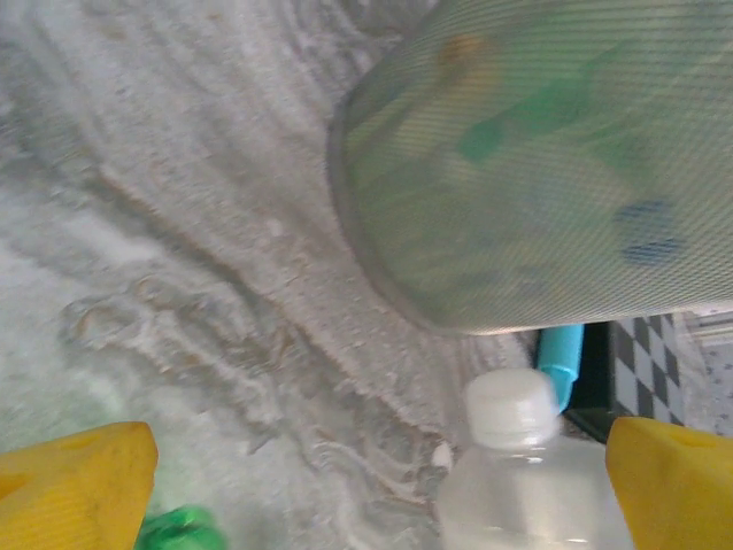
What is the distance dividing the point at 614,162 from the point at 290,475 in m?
0.198

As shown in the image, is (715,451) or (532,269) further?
(532,269)

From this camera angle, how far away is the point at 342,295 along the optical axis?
269mm

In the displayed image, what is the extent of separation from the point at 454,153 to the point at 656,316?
16.52 inches

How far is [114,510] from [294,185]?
209 millimetres

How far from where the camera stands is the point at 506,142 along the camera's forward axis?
0.196m

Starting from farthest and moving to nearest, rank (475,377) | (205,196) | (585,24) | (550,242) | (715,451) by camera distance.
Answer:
(475,377), (205,196), (550,242), (585,24), (715,451)

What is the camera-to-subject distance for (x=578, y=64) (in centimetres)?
16.7

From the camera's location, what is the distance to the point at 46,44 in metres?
0.198

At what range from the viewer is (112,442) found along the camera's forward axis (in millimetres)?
81

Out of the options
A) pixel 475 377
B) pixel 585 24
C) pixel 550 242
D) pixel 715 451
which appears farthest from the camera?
pixel 475 377

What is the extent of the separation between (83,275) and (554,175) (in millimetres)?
199

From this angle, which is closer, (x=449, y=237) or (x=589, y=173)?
(x=589, y=173)

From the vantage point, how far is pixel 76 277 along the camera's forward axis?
0.182 metres

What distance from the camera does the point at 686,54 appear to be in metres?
0.142

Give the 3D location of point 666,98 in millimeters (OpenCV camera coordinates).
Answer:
(102, -60, 150)

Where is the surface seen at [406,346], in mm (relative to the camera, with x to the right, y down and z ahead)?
(26, 46, 292)

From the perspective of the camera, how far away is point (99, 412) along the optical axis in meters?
0.175

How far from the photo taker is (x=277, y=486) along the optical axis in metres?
0.212

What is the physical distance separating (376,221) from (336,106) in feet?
0.326

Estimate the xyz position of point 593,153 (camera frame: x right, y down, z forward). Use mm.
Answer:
(88, -47, 173)

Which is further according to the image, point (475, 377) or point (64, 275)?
point (475, 377)

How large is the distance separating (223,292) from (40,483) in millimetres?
157
